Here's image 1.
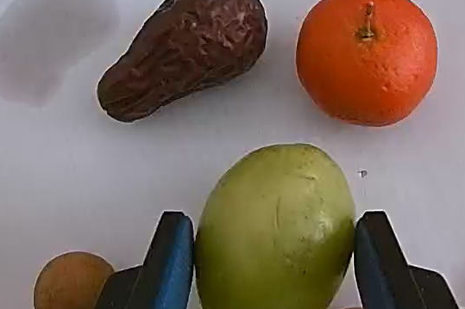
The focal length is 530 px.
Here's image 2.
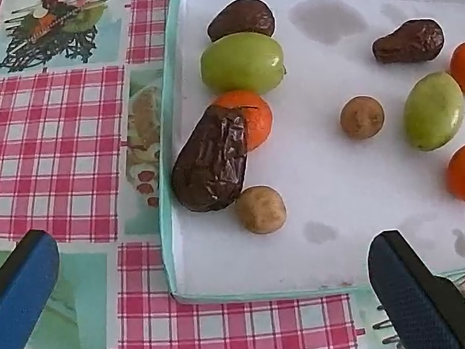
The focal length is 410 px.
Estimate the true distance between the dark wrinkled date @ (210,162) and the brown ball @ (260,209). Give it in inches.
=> Approx. 1.4in.
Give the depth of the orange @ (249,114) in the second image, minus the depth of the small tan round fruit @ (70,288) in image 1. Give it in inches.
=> 3.6in.
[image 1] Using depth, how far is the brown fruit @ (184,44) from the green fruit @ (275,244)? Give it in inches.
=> Approx. 2.4in.
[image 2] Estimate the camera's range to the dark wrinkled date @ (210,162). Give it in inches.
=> Approx. 7.8in.
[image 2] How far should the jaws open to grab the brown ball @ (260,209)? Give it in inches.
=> Approx. 1.0in.
